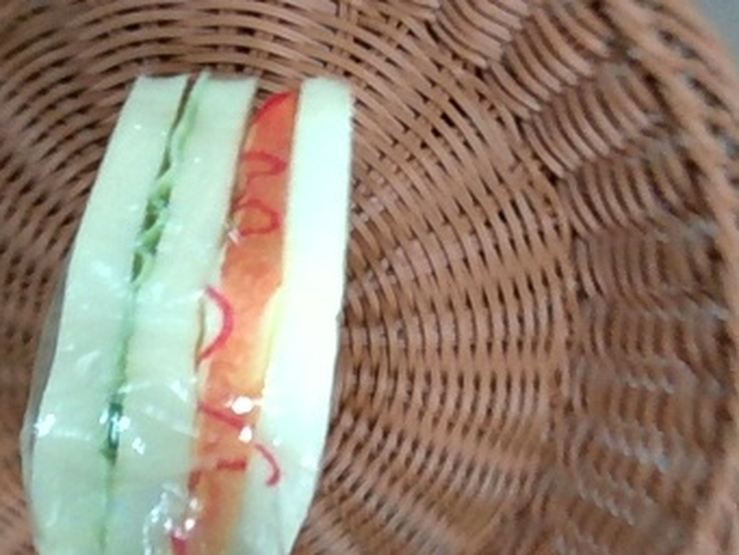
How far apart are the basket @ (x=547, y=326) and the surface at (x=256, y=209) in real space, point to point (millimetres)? 130 millimetres.
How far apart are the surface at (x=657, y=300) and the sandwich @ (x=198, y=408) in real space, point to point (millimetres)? 142 millimetres.
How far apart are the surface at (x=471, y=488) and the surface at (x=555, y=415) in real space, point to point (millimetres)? 34 millimetres.
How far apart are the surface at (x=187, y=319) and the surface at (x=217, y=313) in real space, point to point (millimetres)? 5 millimetres.
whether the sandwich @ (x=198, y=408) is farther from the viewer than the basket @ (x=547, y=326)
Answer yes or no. No.
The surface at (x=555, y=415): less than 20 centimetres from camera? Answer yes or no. No.
